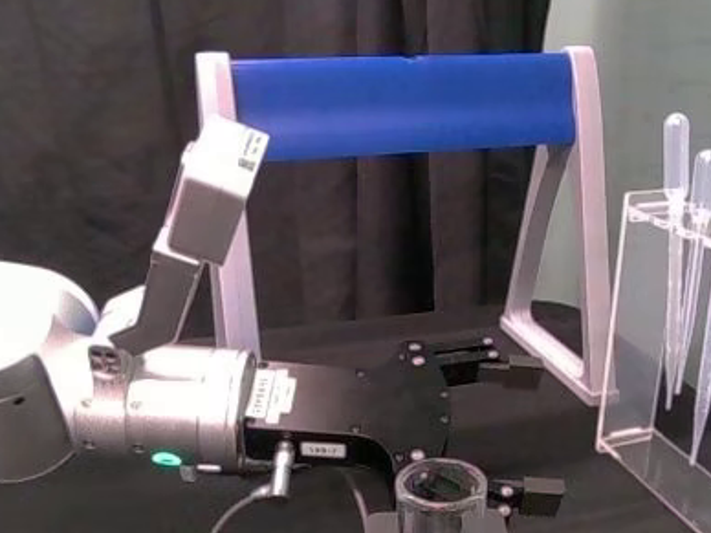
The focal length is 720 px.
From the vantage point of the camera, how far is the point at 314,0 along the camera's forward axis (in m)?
1.046

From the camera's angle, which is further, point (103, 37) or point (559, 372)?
point (103, 37)

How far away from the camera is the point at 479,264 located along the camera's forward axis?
2.924 feet

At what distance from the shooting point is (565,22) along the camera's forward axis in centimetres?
129.2

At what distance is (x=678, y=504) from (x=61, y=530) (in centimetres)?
39.5

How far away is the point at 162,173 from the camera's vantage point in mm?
1175

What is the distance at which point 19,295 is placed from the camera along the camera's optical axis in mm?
345

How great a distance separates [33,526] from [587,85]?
1.645 ft

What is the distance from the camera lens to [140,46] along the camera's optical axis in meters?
1.103

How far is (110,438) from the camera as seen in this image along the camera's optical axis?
0.340 metres

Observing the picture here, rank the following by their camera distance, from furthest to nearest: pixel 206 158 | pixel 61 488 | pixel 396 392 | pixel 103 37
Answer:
pixel 103 37
pixel 61 488
pixel 396 392
pixel 206 158

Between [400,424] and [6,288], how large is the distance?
0.647ft

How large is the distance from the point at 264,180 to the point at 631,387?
0.719 meters

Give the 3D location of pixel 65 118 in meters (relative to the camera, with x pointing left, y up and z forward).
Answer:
(0.441, 0.226, 1.123)

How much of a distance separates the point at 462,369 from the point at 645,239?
178mm

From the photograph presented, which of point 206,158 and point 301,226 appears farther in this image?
point 301,226

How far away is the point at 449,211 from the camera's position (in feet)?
2.924

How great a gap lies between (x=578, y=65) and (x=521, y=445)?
29.6 centimetres

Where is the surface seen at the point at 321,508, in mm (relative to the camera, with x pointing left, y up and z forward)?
(22, -159, 471)

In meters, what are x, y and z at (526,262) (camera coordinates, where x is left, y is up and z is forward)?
(-0.164, 0.003, 0.684)

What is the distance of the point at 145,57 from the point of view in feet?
3.640

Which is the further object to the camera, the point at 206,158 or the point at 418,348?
the point at 418,348

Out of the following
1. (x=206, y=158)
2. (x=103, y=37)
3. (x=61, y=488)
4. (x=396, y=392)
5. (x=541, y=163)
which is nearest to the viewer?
(x=206, y=158)
